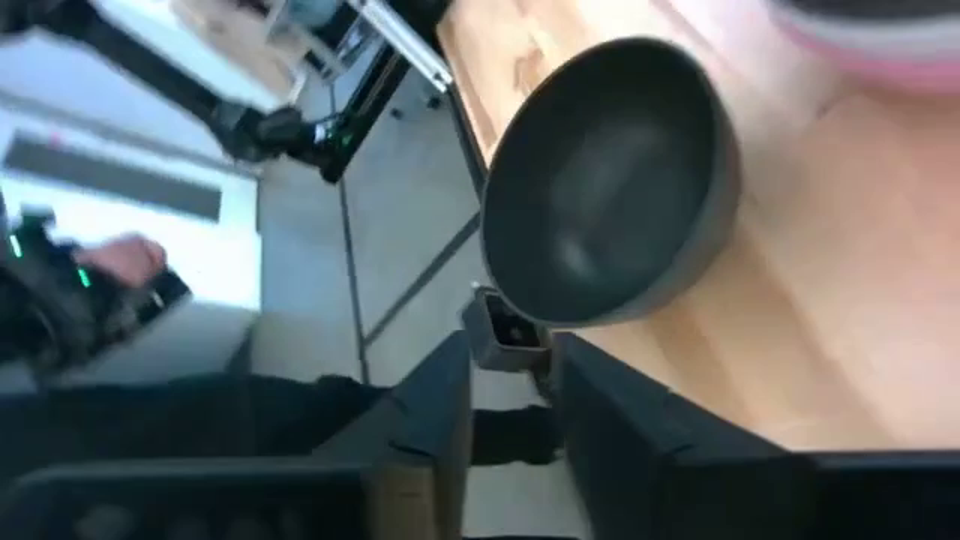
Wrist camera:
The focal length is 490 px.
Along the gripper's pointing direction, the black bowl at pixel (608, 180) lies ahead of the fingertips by 0.21 m.
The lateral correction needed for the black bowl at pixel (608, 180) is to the right.
